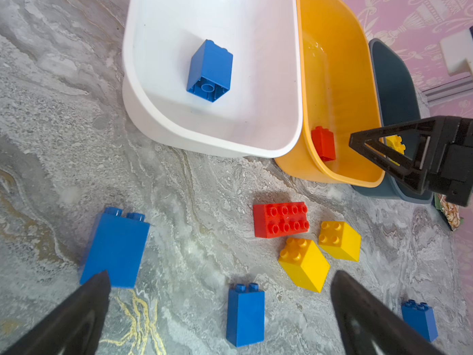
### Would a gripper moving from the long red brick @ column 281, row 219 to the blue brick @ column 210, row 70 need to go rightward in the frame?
no

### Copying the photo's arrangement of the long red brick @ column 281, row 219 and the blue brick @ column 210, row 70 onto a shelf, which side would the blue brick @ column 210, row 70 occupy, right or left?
left

